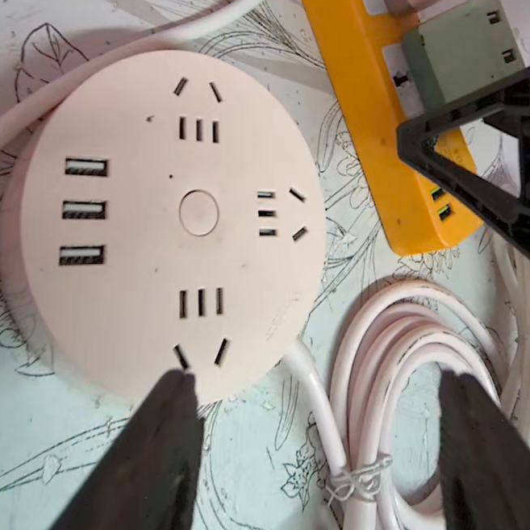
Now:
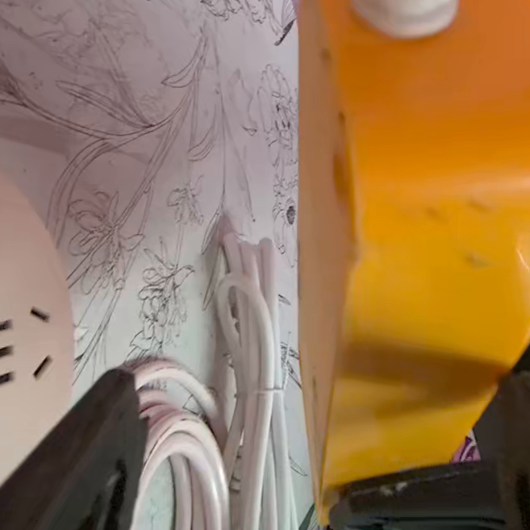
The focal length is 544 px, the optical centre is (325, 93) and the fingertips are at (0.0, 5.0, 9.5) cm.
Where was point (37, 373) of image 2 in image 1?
[295, 237]
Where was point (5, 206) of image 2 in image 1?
[268, 111]
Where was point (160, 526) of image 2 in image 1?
[432, 427]
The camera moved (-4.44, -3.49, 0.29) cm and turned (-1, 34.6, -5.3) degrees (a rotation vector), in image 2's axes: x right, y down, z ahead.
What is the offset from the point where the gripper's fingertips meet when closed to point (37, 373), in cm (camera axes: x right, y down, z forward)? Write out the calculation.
Same point in image 1: (295, 237)
Lens distortion: small
Corrected for the turn = (295, 237) rotated by (1, -34.6, 5.3) degrees = (-113, 242)
Shift in x = -113 − 37 = -150 px
Pixels from centre = -113 − 325 = -438 px
Depth = (focal length × move right − pixels from centre × move ahead) ÷ shift = (544 × (-4.44) − (-438) × 0.29) ÷ (-150) = (-2415.36 − (-127.02)) ÷ (-150) = -2288.34 ÷ (-150) = 15.3 cm
Right of the camera ≈ -8.1 cm
Down from the camera ≈ 7.4 cm
Offset = (right, down, depth) − fingertips = (-8.1, 7.4, 15.3) − (0.0, 5.0, 9.5) = (-8.1, 2.4, 5.8) cm
Is that point where the fingertips would close? no
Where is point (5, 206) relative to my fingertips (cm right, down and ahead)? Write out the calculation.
Same point in image 1: (268, 111)
Lens distortion: small
Corrected for the turn = (268, 111) rotated by (1, -34.6, 5.3) degrees = (-142, 79)
Shift in x = -142 − 5 = -147 px
Pixels from centre = -142 − 325 = -467 px
Depth = (focal length × move right − pixels from centre × move ahead) ÷ shift = (544 × (-4.44) − (-467) × 0.29) ÷ (-147) = (-2415.36 − (-135.43)) ÷ (-147) = -2279.93 ÷ (-147) = 15.5 cm
Right of the camera ≈ -9.1 cm
Down from the camera ≈ 3.0 cm
Offset = (right, down, depth) − fingertips = (-9.1, 3.0, 15.5) − (0.0, 5.0, 9.5) = (-9.1, -2.0, 6.0) cm
Is that point where the fingertips would close? no
